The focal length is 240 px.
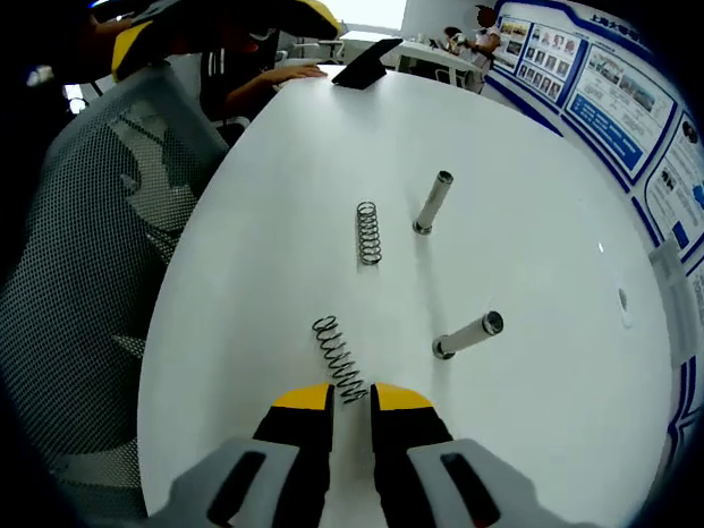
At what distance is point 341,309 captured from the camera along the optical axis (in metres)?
0.153

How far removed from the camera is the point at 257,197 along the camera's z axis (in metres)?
0.199

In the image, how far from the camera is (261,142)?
0.252 m

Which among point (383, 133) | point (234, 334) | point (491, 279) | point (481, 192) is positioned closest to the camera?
point (234, 334)

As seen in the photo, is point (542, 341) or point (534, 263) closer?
point (542, 341)

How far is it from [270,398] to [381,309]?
91mm

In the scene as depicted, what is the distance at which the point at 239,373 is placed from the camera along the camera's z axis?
12.4cm

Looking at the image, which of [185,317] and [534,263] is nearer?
[185,317]

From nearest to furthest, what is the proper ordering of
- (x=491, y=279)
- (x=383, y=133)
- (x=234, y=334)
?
(x=234, y=334), (x=491, y=279), (x=383, y=133)

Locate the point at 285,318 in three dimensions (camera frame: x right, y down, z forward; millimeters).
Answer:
(-43, 35, 146)

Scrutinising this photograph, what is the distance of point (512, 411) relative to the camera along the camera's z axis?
12.0cm

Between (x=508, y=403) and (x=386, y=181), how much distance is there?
22.3cm

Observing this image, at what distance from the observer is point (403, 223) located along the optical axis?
0.197 meters

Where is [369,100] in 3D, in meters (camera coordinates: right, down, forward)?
(0.029, -0.291, 0.350)

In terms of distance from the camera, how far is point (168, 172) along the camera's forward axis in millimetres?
202

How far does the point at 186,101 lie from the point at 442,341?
1.120 ft

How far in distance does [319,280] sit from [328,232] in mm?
42

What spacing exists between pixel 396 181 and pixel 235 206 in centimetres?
15.5

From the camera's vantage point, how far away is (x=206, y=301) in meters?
0.145

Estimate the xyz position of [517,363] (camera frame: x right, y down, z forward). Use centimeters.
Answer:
(12.8, 7.6, 14.0)

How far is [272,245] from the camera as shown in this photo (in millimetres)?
174

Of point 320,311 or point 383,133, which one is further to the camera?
point 383,133

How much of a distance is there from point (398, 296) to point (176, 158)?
280mm
